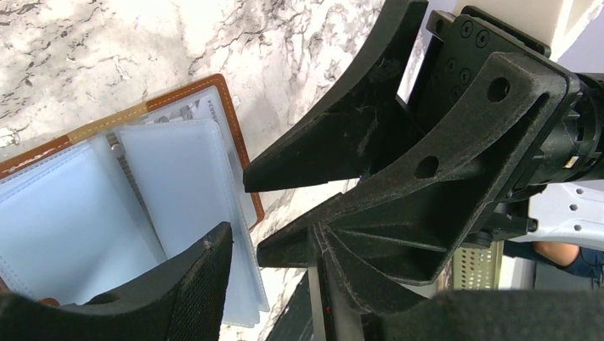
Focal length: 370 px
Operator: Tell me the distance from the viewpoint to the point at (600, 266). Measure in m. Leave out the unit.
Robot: 0.71
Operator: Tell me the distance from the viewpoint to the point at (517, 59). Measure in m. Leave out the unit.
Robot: 0.12
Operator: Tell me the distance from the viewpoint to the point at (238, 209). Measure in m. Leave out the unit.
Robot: 0.15
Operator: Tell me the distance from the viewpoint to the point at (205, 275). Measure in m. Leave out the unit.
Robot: 0.10
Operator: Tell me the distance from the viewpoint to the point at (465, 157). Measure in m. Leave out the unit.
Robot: 0.12
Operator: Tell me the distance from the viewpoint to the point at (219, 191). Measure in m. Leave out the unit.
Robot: 0.14
